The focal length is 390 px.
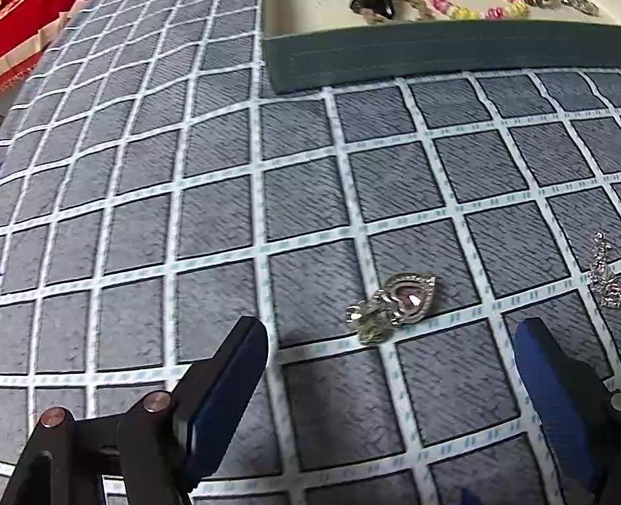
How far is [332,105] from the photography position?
0.624 ft

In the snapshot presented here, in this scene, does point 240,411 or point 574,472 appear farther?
point 240,411

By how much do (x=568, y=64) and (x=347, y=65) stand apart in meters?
0.141

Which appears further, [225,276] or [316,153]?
[316,153]

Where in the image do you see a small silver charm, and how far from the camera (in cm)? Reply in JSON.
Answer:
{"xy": [607, 273], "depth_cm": 12.5}

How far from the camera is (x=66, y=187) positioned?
194 mm

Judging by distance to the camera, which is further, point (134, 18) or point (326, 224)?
point (134, 18)

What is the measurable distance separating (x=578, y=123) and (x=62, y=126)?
32.1cm

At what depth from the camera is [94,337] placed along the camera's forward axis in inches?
5.81

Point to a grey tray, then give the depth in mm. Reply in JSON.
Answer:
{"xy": [469, 52], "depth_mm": 181}

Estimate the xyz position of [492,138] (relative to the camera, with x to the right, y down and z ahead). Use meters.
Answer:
(0.085, -0.054, 0.166)

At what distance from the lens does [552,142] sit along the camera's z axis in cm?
16.1

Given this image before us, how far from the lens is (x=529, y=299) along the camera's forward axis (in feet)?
0.420

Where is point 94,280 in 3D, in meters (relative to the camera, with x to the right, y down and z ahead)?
(-0.099, 0.014, 0.161)

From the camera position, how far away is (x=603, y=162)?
0.150 m

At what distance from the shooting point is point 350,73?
7.52 inches

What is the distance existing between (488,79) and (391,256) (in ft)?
0.411

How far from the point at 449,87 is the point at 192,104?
14.4 cm

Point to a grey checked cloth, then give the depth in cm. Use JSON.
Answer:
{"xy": [194, 228], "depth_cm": 16.6}

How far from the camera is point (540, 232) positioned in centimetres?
13.9

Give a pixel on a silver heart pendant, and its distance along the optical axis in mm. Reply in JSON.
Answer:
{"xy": [396, 302], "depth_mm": 135}
